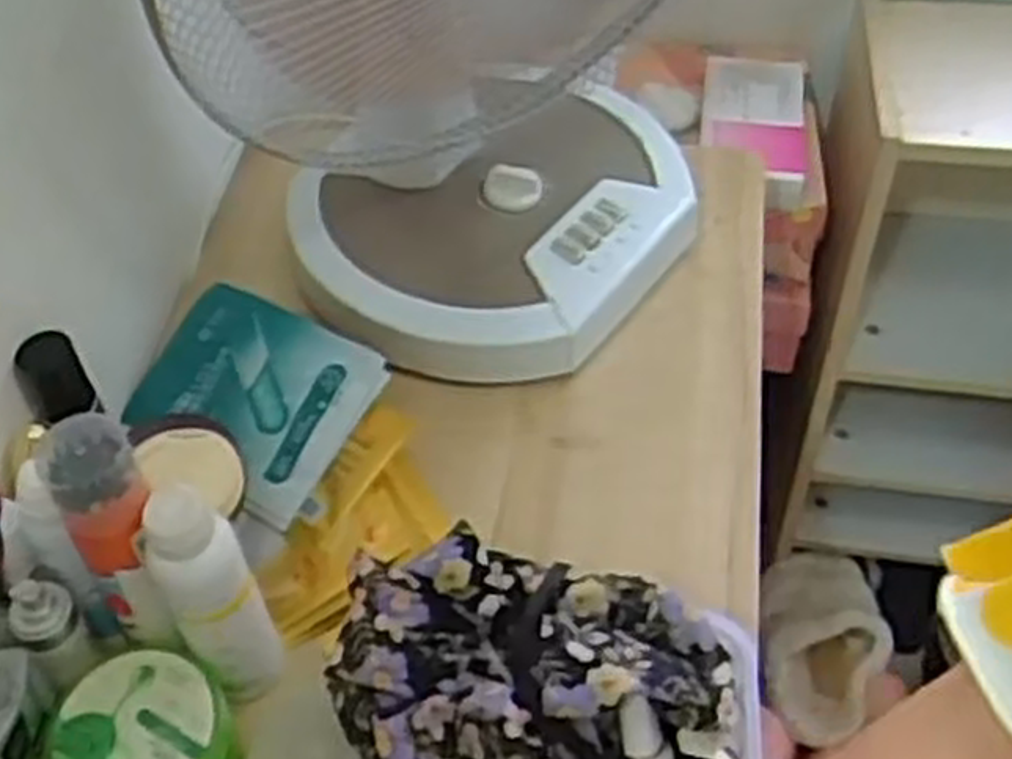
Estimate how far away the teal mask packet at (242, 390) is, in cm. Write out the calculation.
Edge pixels: (166, 340), (340, 452)
True span: about 14.8 cm
Apparent span = sqrt((340 - 166)^2 + (452 - 340)^2) = 207 px
Focal length: about 1190 px
Depth = focal length * true span / apparent span = 1190 * 14.8 / 207 = 85.1 cm
